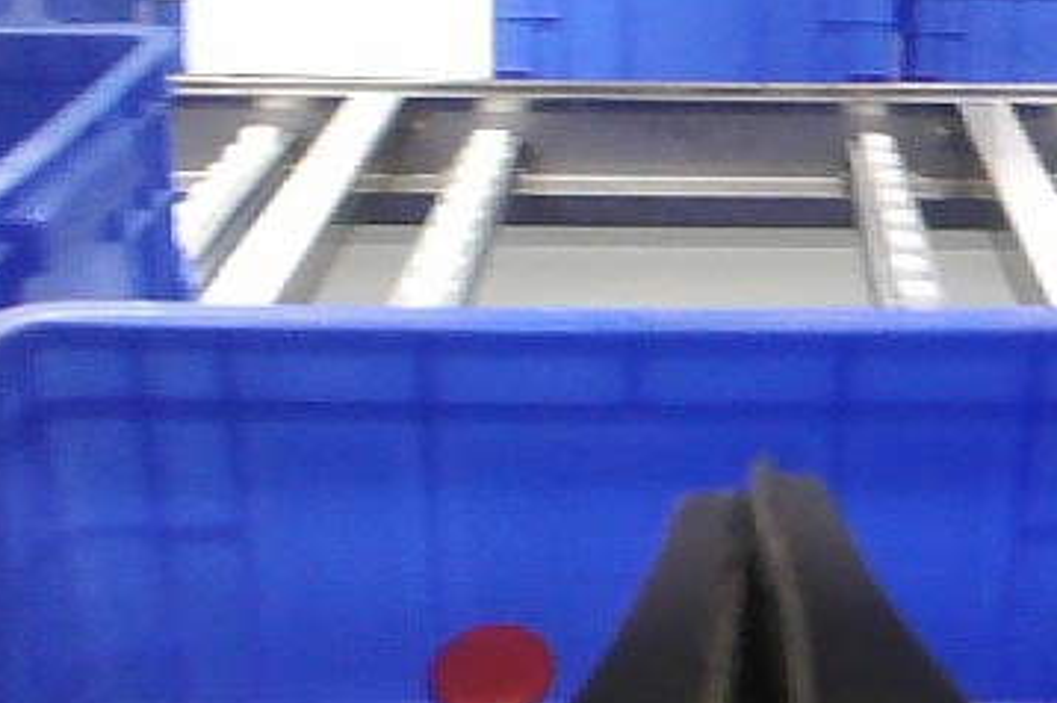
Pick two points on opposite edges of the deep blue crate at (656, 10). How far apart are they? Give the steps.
Real size ≈ 34.4 cm
Edges: (496, 8), (892, 14)
Size in the image = √((892 - 496)² + (14 - 8)²) = 396 px
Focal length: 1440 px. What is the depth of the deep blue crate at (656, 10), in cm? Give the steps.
Depth = focal length × real size / size in the image = 1440 × 34.4 / 396 = 125.1 cm
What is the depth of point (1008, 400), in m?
0.46
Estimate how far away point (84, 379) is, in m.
0.46
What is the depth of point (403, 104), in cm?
101.3
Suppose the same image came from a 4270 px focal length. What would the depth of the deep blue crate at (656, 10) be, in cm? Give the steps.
Depth = focal length × real size / size in the image = 4270 × 34.4 / 396 = 370.9 cm
